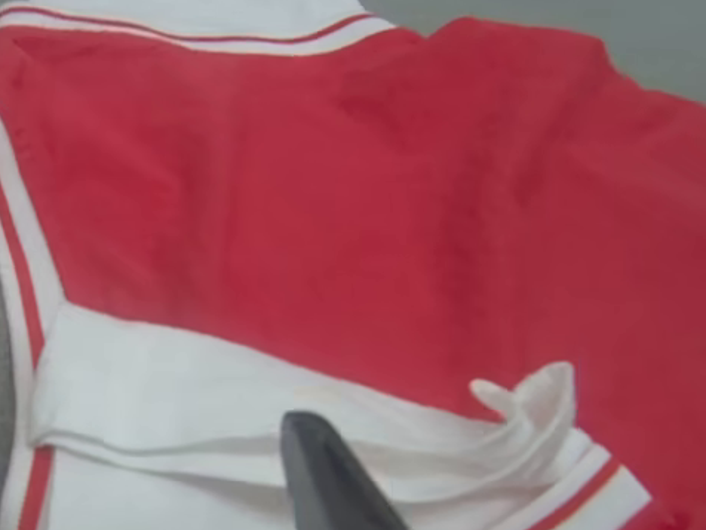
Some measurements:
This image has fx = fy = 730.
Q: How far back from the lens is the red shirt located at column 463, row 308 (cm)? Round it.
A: The depth is 23 cm.
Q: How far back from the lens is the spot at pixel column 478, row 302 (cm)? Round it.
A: Estimated at 23 cm.
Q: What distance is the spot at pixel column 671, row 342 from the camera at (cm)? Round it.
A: 26 cm or so.
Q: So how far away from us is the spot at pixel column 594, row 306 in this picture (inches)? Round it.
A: Depth: 10 in.
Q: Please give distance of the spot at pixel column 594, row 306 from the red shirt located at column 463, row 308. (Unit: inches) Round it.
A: approx 2 in
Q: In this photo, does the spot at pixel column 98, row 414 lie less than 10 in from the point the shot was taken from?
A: Yep
